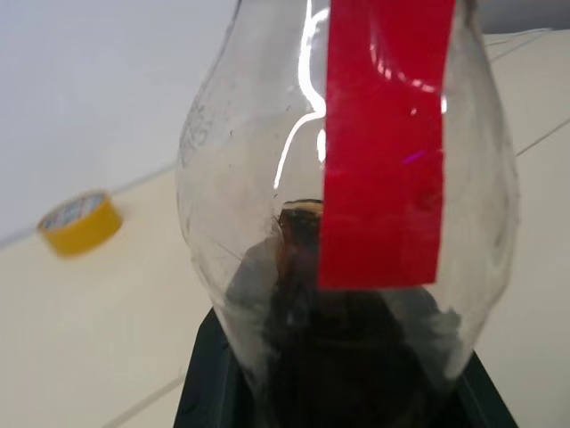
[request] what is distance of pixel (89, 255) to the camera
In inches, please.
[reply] 17.3
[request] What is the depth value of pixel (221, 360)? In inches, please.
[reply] 2.5
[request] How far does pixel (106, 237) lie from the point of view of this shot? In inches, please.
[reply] 17.9
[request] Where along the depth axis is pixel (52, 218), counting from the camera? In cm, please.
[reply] 46.6
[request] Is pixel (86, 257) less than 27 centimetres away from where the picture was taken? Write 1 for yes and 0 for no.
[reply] 0
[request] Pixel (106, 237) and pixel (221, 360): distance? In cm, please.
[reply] 45.2
